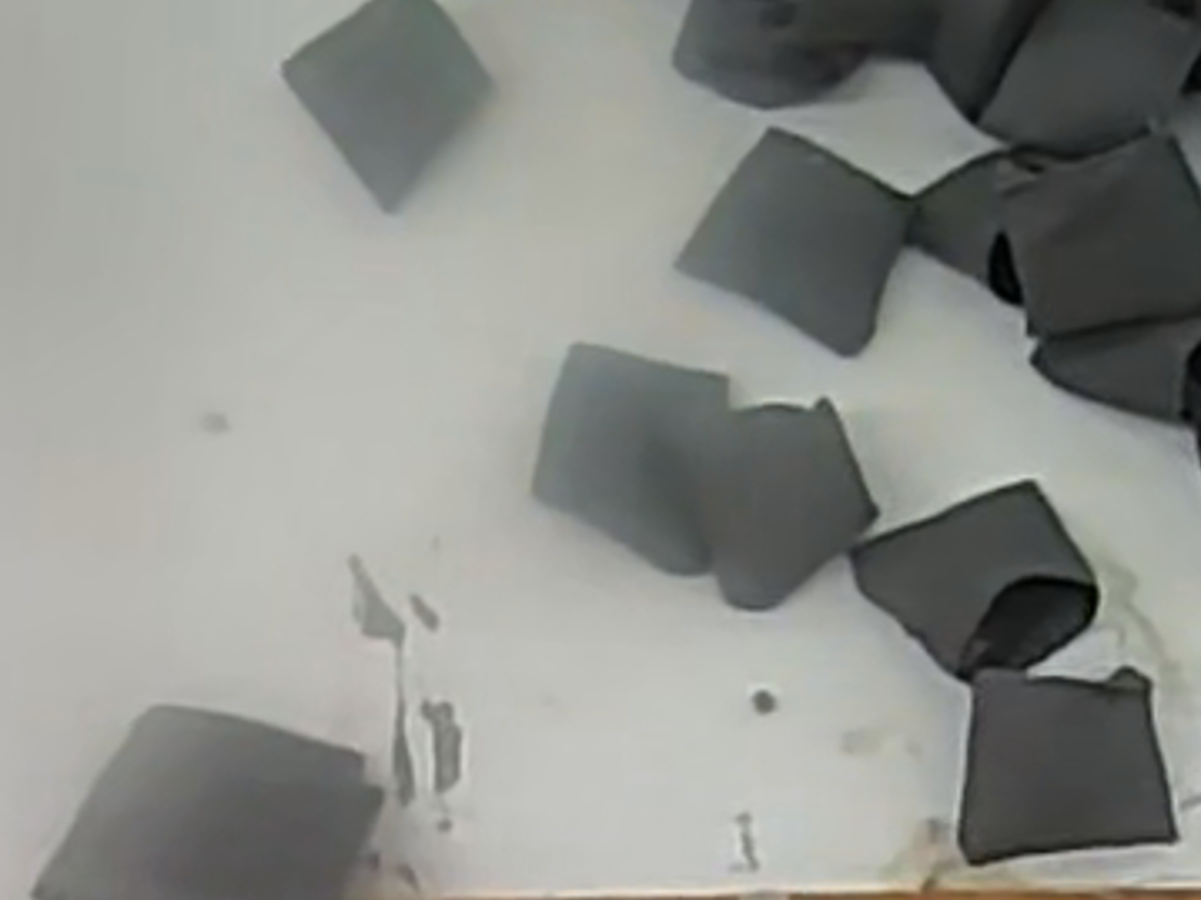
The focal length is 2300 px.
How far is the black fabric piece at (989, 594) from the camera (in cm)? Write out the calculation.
Edges: (873, 605), (1067, 530)
Real size ≈ 4.1 cm
Size in pixels = √((1067 − 873)² + (605 − 530)²) = 208 px
Depth = focal length × real size ÷ size in pixels = 2300 × 4.1 ÷ 208 = 45.3 cm
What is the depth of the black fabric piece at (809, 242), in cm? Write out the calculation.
Edges: (693, 228), (877, 326)
Real size ≈ 4.3 cm
Size in pixels = √((877 − 693)² + (326 − 228)²) = 208 px
Depth = focal length × real size ÷ size in pixels = 2300 × 4.3 ÷ 208 = 47.5 cm
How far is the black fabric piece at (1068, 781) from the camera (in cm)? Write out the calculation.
Edges: (958, 807), (1174, 806)
Real size ≈ 4.1 cm
Size in pixels = √((1174 − 958)² + (807 − 806)²) = 216 px
Depth = focal length × real size ÷ size in pixels = 2300 × 4.1 ÷ 216 = 43.7 cm
